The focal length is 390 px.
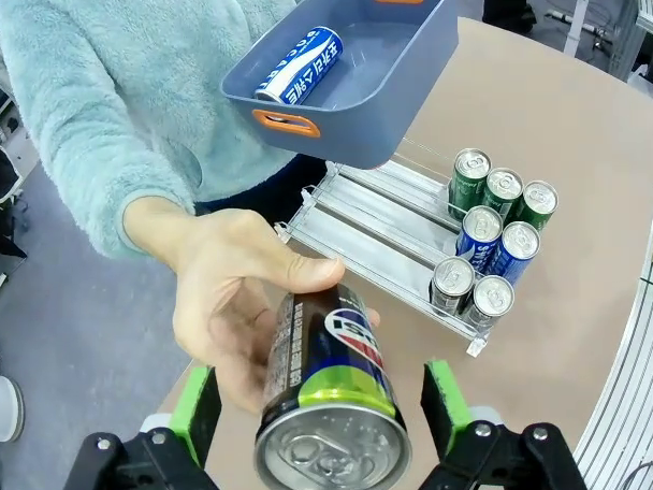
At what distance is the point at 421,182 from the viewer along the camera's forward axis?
657 mm

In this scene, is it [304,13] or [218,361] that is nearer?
[218,361]

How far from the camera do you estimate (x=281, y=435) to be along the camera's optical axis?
10.8 centimetres

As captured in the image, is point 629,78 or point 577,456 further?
point 629,78

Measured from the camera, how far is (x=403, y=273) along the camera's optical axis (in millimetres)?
597

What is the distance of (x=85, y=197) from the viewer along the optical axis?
31.8 centimetres

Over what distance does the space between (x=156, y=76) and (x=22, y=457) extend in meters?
2.211

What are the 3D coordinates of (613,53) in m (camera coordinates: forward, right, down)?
(1.640, 1.723, -1.152)

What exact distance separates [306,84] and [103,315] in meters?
1.740

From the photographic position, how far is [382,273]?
0.602 meters

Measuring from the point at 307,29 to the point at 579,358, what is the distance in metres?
0.621

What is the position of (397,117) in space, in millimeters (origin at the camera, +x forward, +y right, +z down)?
(356, 69, -123)

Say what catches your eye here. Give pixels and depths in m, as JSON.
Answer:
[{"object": "glossy dark can", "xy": [327, 419], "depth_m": 0.107}]

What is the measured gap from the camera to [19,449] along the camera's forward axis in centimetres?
141.5

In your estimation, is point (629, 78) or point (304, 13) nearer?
point (304, 13)

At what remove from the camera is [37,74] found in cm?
34.5

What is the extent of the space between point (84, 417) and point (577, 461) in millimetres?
1921

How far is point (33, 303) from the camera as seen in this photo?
1.800 meters
